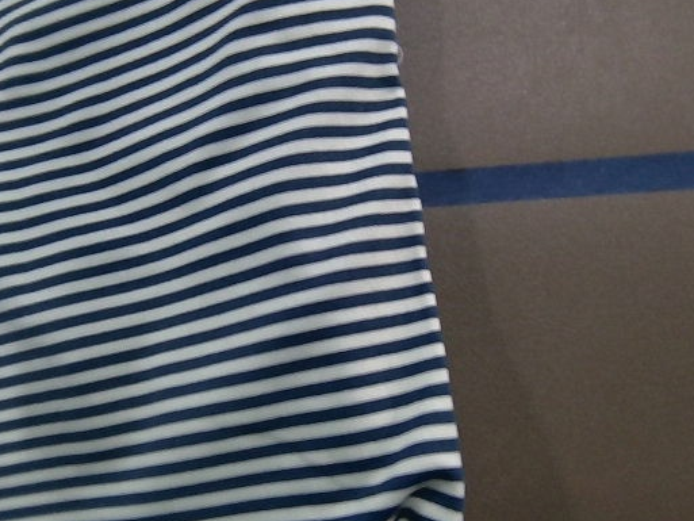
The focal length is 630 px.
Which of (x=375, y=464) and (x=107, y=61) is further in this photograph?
(x=107, y=61)

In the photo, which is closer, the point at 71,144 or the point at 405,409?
the point at 405,409

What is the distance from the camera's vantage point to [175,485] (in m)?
0.156

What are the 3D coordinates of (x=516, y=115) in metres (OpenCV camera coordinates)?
(0.045, -0.039, 0.172)

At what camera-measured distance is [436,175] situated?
6.77 inches

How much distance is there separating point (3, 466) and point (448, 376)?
0.123m

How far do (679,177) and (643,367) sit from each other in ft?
0.163

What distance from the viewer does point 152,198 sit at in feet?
0.563

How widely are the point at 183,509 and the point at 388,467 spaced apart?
0.176 feet

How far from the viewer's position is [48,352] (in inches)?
6.57

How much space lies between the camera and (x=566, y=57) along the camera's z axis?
17.3cm

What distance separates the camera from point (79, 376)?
0.164m

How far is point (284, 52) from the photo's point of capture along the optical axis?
168 millimetres

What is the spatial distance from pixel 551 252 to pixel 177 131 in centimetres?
10.5

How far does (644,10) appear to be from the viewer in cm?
17.2

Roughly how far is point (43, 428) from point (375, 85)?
0.418 feet

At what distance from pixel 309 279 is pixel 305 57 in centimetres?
5.9

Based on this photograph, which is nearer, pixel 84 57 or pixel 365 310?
pixel 365 310

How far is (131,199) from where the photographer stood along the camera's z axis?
17.3cm

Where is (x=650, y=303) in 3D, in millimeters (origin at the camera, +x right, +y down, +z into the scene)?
(77, 11, 163)

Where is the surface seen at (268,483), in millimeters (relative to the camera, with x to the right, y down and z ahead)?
(-20, 56, 154)
